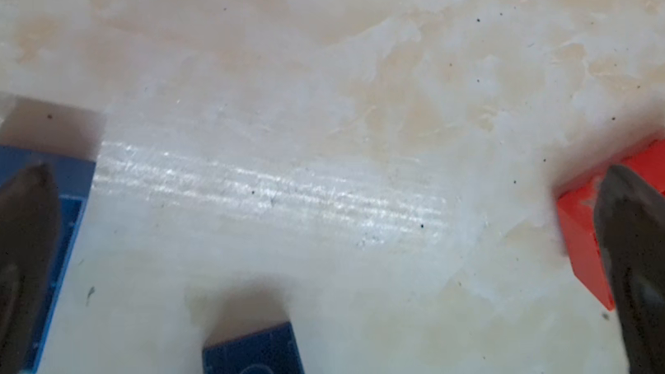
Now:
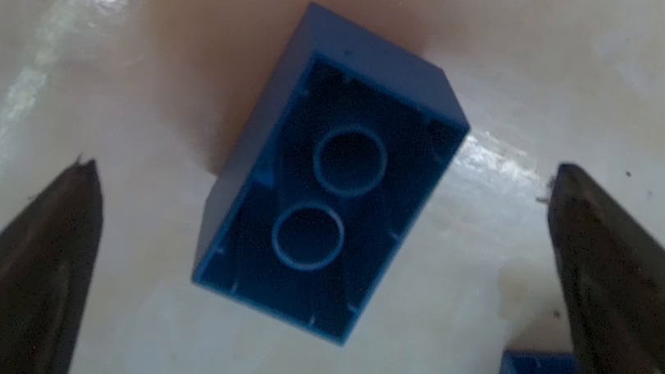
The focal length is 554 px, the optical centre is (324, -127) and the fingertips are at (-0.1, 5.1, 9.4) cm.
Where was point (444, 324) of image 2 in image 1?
[152, 345]
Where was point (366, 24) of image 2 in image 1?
[42, 148]
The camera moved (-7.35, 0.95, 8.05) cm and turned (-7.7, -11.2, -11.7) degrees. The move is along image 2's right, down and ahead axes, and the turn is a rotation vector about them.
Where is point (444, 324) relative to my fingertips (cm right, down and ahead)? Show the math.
Match in image 1: (152, 345)
Lens distortion: small
Corrected for the turn = (152, 345) rotated by (7.7, 11.2, 11.7) degrees = (203, 183)
Disparity in x = 203 - 444 = -241 px
Pixels from centre = 203 - 324 = -121 px
Depth = (focal length * move right - pixels from centre * move ahead) / disparity = (554 * (-7.35) - (-121) * 8.05) / (-241) = (-4071.9 - (-974.05)) / (-241) = -3097.85 / (-241) = 12.9 cm
Right of the camera ~ 2.8 cm
Down from the camera ~ 9.8 cm
Offset = (right, down, depth) - fingertips = (2.8, 9.8, 12.9) - (-0.1, 5.1, 9.4) = (2.9, 4.7, 3.5) cm
Between the fingers? no
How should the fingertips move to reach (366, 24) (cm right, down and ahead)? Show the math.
Match in image 1: (42, 148)
Lens distortion: small
Corrected for the turn = (42, 148) rotated by (7.7, 11.2, 11.7) degrees = (141, 0)
Disparity in x = 141 - 366 = -225 px
Pixels from centre = 141 - 324 = -183 px
Depth = (focal length * move right - pixels from centre * move ahead) / disparity = (554 * (-7.35) - (-183) * 8.05) / (-225) = (-4071.9 - (-1473.15)) / (-225) = -2598.75 / (-225) = 11.6 cm
Right of the camera ~ 0.9 cm
Down from the camera ~ 2.9 cm
Offset = (right, down, depth) - fingertips = (0.9, 2.9, 11.6) - (-0.1, 5.1, 9.4) = (1.0, -2.2, 2.2) cm
Between the fingers? no
